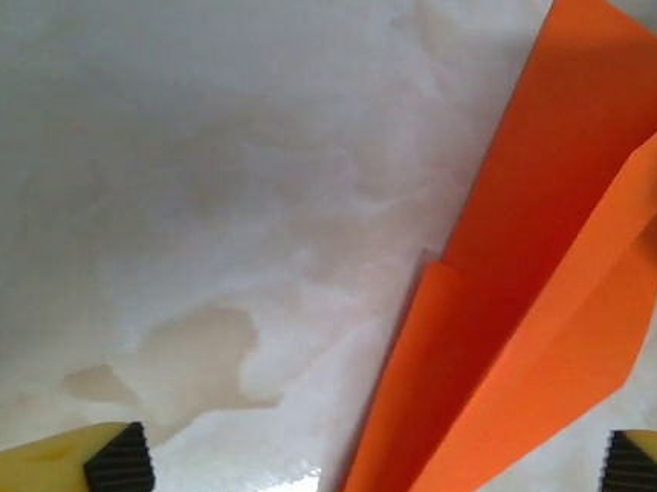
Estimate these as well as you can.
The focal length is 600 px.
how far is the hand from the paper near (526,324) at the finger tips
a. 0.076 m
b. 0.160 m
Answer: a
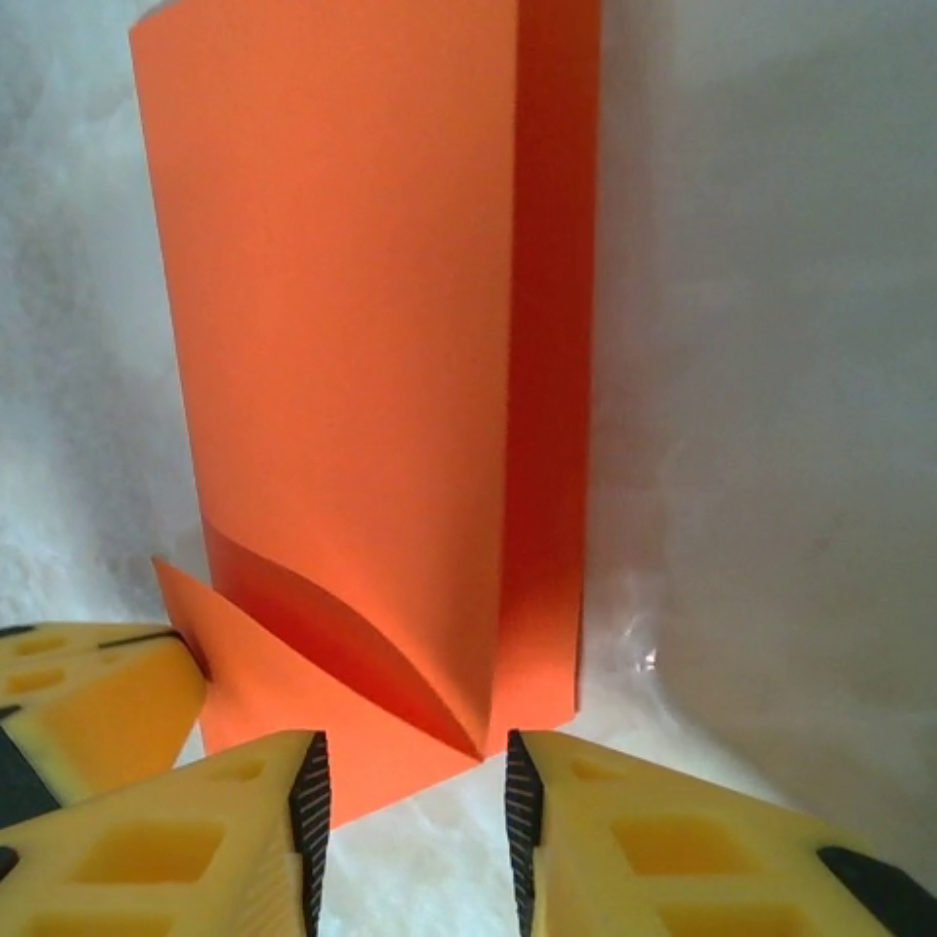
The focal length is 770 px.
how far is the hand from the paper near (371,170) at the finger tips
a. 0.643 m
b. 0.074 m
c. 0.152 m
d. 0.313 m
Answer: b
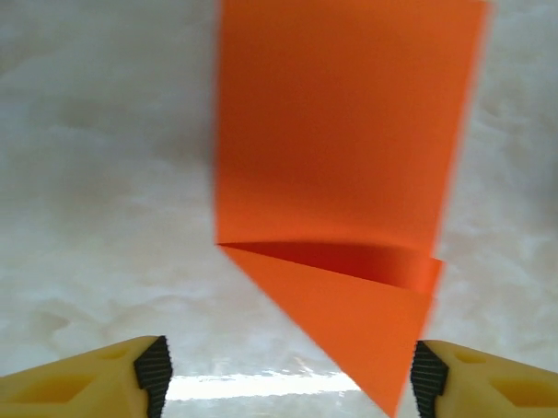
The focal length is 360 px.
how far is the hand from the paper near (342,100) at the finger tips
a. 0.118 m
b. 0.234 m
Answer: a
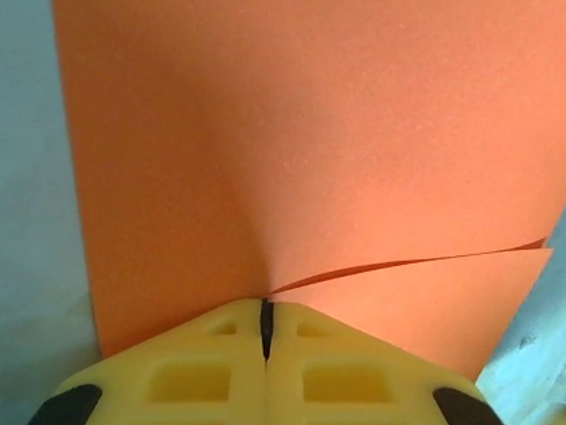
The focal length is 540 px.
how far is the hand from the paper near (354,29) at the finger tips
a. 0.054 m
b. 0.031 m
c. 0.093 m
Answer: a
